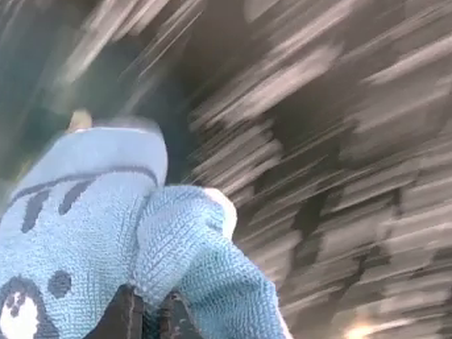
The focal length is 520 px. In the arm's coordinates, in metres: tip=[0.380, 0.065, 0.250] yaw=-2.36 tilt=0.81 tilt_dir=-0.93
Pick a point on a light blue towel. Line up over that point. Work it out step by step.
Light blue towel: at (94, 224)
Spot straight below the gripper: (113, 239)
Offset right in the image ≈ -0.017 m
Offset up in the image ≈ 0.020 m
Image right, in the arm's axes = (cos(yaw), sin(yaw)) = (cos(-2.36), sin(-2.36)) = (-0.710, -0.704)
Image up, in the arm's axes = (-sin(yaw), cos(yaw)) = (0.704, -0.710)
Move = offset right · image right + offset up · image up = -0.017 · (-0.710, -0.704) + 0.020 · (0.704, -0.710) = (0.026, -0.002) m
New position = tip + move = (0.380, 0.065) + (0.026, -0.002) = (0.406, 0.063) m
Length of the move = √(0.026² + (-0.002)²) = 0.026 m
Lined up to begin with (within 0.02 m)? 0.026 ≥ 0.02, so no
